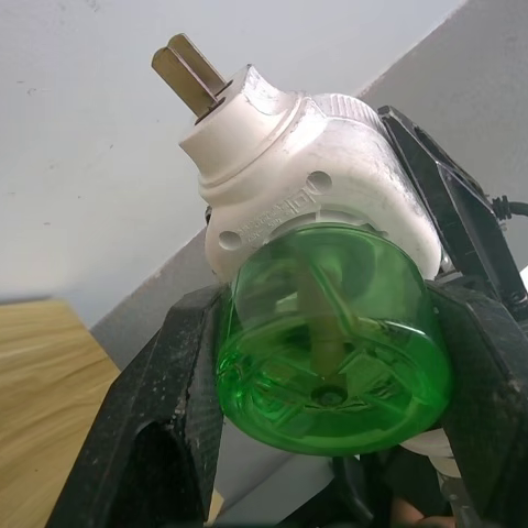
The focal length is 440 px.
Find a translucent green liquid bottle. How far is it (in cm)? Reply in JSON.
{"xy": [334, 369], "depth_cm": 7.9}
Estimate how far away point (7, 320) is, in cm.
39.6
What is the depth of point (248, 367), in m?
0.079
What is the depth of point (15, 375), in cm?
36.0
